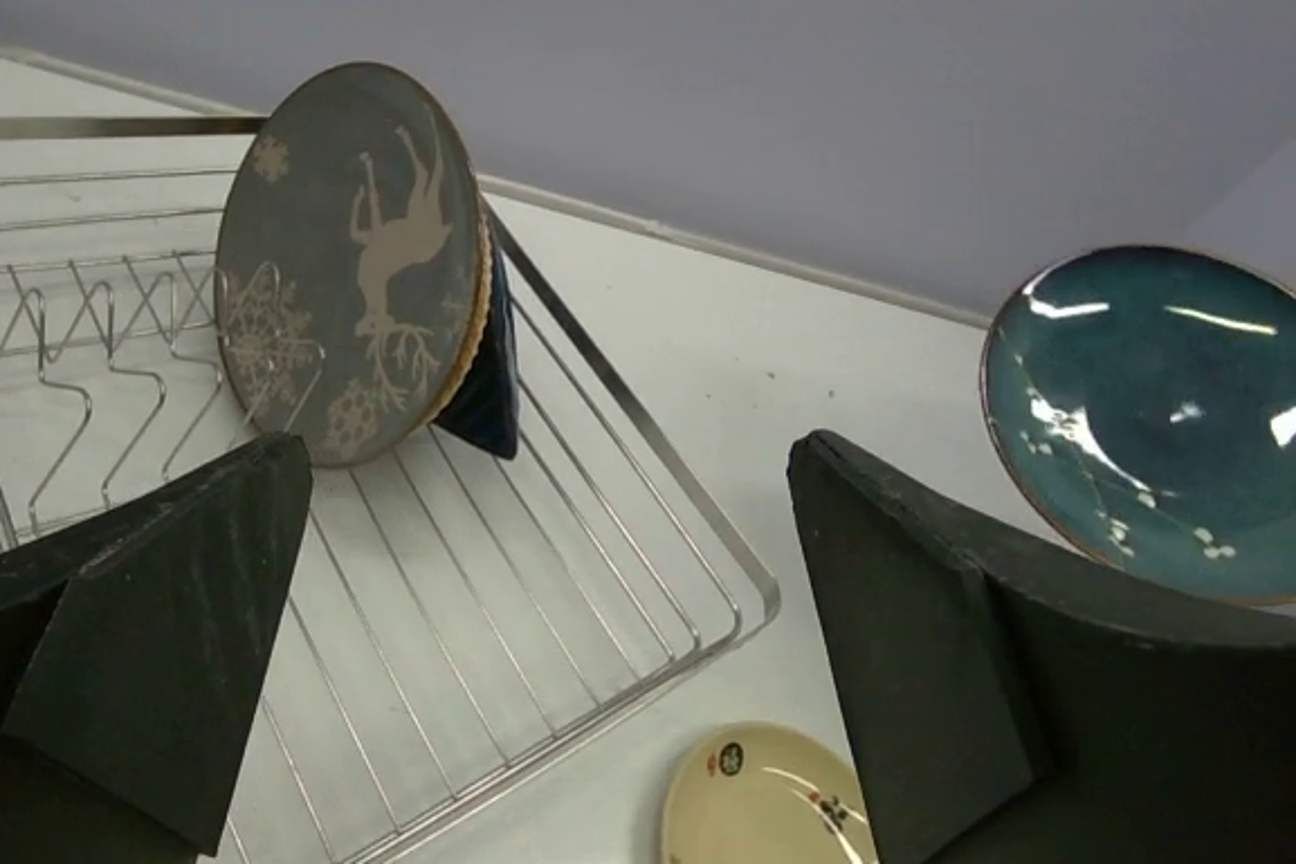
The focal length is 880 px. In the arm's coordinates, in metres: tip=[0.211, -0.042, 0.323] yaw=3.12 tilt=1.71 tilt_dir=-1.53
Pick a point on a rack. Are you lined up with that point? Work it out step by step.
Rack: pixel (490, 607)
Going straight down, the gripper lands: below the picture
Gap right in the picture ≈ 0.082 m
Gap up in the picture ≈ 0.163 m
Picture right, in the arm's axes = (cos(yaw), sin(yaw)) = (cos(3.12), sin(3.12)) = (-1.000, 0.022)
Picture up, in the arm's axes = (-sin(yaw), cos(yaw)) = (-0.022, -1.000)
Move = gap right × picture right + gap up × picture up = 0.082 × (-1.000, 0.022) + 0.163 × (-0.022, -1.000) = (-0.086, -0.161) m
Goal = tip + move = (0.211, -0.042) + (-0.086, -0.161) = (0.125, -0.203) m
Distance to move = √((-0.086)² + (-0.161)²) = 0.183 m
Lined up (within 0.02 m)? 0.183 ≥ 0.02, so no
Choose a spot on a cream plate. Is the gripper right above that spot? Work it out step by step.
Cream plate: pixel (764, 802)
Going straight down, the gripper lands: below the picture
Gap right in the picture ≈ 0.245 m
Gap up in the picture ≈ 0.084 m
Picture right, in the arm's axes = (cos(yaw), sin(yaw)) = (cos(3.12), sin(3.12)) = (-1.000, 0.022)
Picture up, in the arm's axes = (-sin(yaw), cos(yaw)) = (-0.022, -1.000)
Move = gap right × picture right + gap up × picture up = 0.245 × (-1.000, 0.022) + 0.084 × (-0.022, -1.000) = (-0.247, -0.079) m
Goal = tip + move = (0.211, -0.042) + (-0.247, -0.079) = (-0.036, -0.121) m
Distance to move = √((-0.247)² + (-0.079)²) = 0.259 m
Lined up (within 0.02 m)? 0.259 ≥ 0.02, so no
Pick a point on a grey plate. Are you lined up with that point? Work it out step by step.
Grey plate: pixel (349, 236)
Going straight down, the gripper lands: below the picture
Gap right in the picture ≈ -0.048 m
Gap up in the picture ≈ 0.285 m
Picture right, in the arm's axes = (cos(yaw), sin(yaw)) = (cos(3.12), sin(3.12)) = (-1.000, 0.022)
Picture up, in the arm's axes = (-sin(yaw), cos(yaw)) = (-0.022, -1.000)
Move = gap right × picture right + gap up × picture up = -0.048 × (-1.000, 0.022) + 0.285 × (-0.022, -1.000) = (0.042, -0.286) m
Goal = tip + move = (0.211, -0.042) + (0.042, -0.286) = (0.253, -0.328) m
Distance to move = √(0.042² + (-0.286)²) = 0.289 m
Lined up (within 0.02 m)? 0.289 ≥ 0.02, so no
